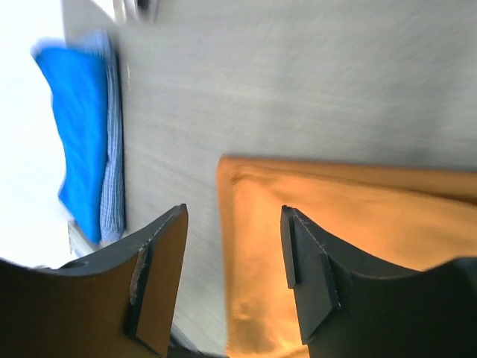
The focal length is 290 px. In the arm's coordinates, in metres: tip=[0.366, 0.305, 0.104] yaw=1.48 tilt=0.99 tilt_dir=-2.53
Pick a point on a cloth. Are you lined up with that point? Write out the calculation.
Cloth: pixel (411, 218)
Spot straight below the gripper: (321, 188)
Error right in the picture ≈ 0.059 m
Error up in the picture ≈ -0.010 m
Picture right, in the arm's axes = (cos(yaw), sin(yaw)) = (cos(1.48), sin(1.48)) = (0.091, 0.996)
Picture up, in the arm's axes = (-sin(yaw), cos(yaw)) = (-0.996, 0.091)
Move = error right × picture right + error up × picture up = 0.059 × (0.091, 0.996) + (-0.010) × (-0.996, 0.091) = (0.015, 0.058) m
Target = tip + move = (0.366, 0.305) + (0.015, 0.058) = (0.381, 0.363) m
Distance to move = √(0.015² + 0.058²) = 0.060 m
Lined up (within 0.02 m)? 0.060 ≥ 0.02, so no
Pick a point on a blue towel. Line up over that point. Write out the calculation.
Blue towel: pixel (73, 72)
Spot straight below the gripper: (321, 188)
Error right in the picture ≈ -0.344 m
Error up in the picture ≈ 0.114 m
Picture right, in the arm's axes = (cos(yaw), sin(yaw)) = (cos(1.48), sin(1.48)) = (0.091, 0.996)
Picture up, in the arm's axes = (-sin(yaw), cos(yaw)) = (-0.996, 0.091)
Move = error right × picture right + error up × picture up = -0.344 × (0.091, 0.996) + 0.114 × (-0.996, 0.091) = (-0.145, -0.332) m
Target = tip + move = (0.366, 0.305) + (-0.145, -0.332) = (0.221, -0.027) m
Distance to move = √((-0.145)² + (-0.332)²) = 0.362 m
Already lined up (within 0.02 m)? 0.362 ≥ 0.02, so no
